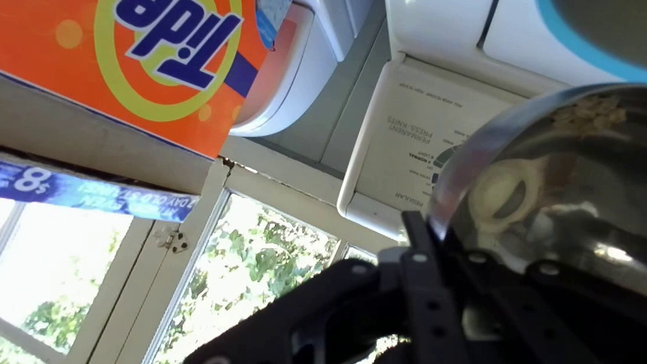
- pixel x=447, y=215 depth from viewpoint: 14 centimetres
- the silver bowl at x=609, y=214 z distance from camera: 17 centimetres
- viewer distance to pixel x=329, y=17: 44 centimetres
- pixel x=473, y=70 depth value: 38 centimetres
- pixel x=485, y=276 observed depth: 12 centimetres
